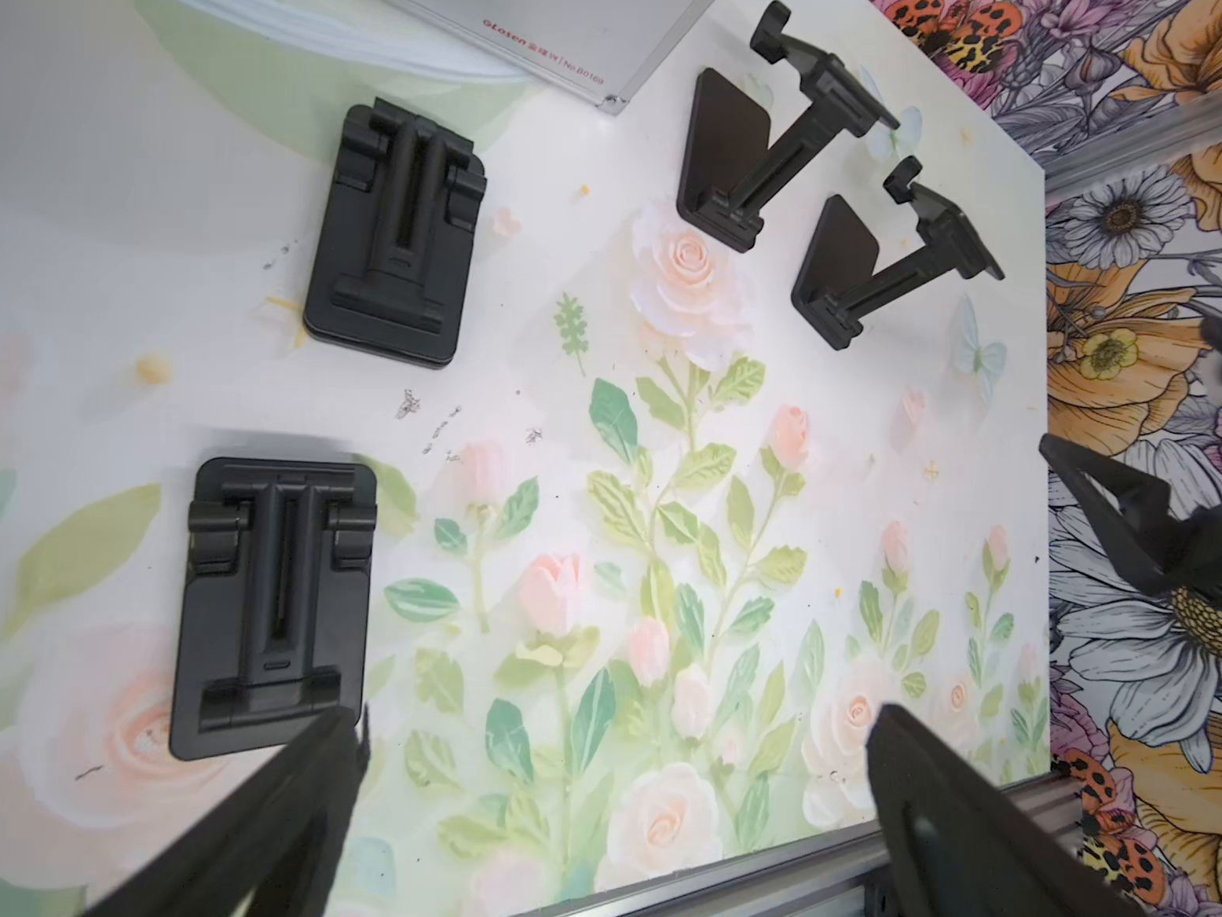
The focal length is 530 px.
(1) What is the distance between the silver first-aid case at (592, 36) and the black plastic phone stand at (409, 174), measured point to point? Round it. Write numbers in words.
Solution: five inches
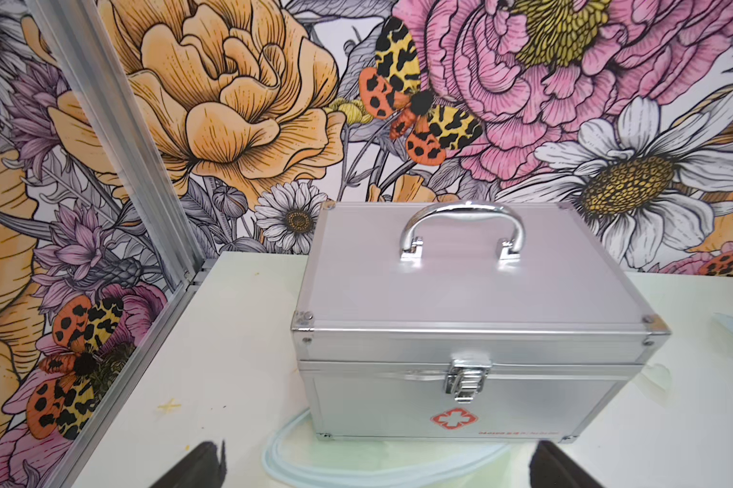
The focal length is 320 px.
(2) What is the distance between the small red cross emblem at (451, 420) and the silver first-aid case at (473, 326), measured point to point? Round it. Write numbers in words.
Solution: five inches
